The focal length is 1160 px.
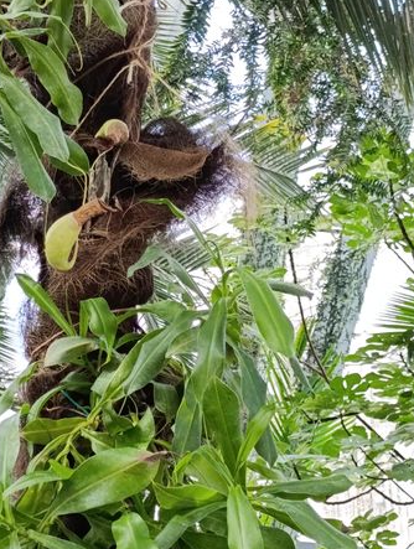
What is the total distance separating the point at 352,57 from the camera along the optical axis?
3.14 metres

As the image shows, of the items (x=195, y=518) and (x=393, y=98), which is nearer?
(x=195, y=518)

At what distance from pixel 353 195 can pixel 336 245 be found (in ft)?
13.0

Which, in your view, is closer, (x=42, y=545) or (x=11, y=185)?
(x=42, y=545)

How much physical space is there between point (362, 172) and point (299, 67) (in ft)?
1.34

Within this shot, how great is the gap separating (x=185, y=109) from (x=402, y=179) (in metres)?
0.64

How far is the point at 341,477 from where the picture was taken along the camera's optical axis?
56.1 inches

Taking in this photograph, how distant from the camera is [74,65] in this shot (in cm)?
159

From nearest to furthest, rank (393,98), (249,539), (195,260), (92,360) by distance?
(249,539), (92,360), (393,98), (195,260)

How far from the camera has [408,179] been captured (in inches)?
131

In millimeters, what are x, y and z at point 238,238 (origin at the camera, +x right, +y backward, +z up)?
(185, -6824, 213)

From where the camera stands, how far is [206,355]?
1.38 meters

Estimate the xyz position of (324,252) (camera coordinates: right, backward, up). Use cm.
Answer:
(81, -802, 16)

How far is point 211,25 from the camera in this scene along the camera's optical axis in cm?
315

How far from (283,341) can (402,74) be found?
6.85 ft

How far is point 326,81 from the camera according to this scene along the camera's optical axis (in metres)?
2.97

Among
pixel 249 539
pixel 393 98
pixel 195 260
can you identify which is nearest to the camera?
pixel 249 539

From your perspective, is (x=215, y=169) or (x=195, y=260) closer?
(x=215, y=169)

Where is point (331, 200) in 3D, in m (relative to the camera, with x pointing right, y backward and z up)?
(0.36, -3.40, 0.22)

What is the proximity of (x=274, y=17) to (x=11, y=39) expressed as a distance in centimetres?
177

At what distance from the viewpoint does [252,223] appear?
188cm

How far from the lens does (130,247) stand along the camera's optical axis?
1.54 metres

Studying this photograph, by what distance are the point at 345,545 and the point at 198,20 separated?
6.65ft
